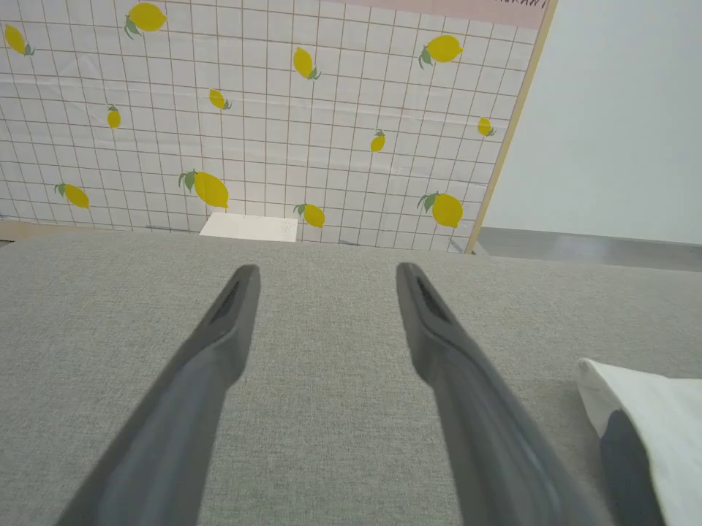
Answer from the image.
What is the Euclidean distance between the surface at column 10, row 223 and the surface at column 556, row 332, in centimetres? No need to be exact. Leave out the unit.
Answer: 123
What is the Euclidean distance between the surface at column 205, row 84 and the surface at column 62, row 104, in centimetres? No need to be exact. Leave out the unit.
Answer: 33
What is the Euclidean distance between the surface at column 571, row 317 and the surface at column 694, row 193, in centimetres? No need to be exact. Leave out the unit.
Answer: 125
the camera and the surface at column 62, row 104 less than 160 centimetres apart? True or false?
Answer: true
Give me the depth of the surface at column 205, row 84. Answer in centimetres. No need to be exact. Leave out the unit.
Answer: 73
